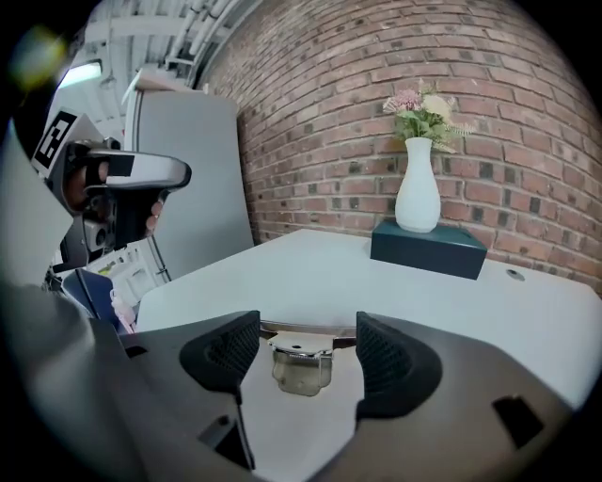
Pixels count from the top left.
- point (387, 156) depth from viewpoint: 34.9 centimetres.
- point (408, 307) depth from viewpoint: 18.0 centimetres.
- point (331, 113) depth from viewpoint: 39.6 centimetres.
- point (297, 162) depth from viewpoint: 55.6 centimetres.
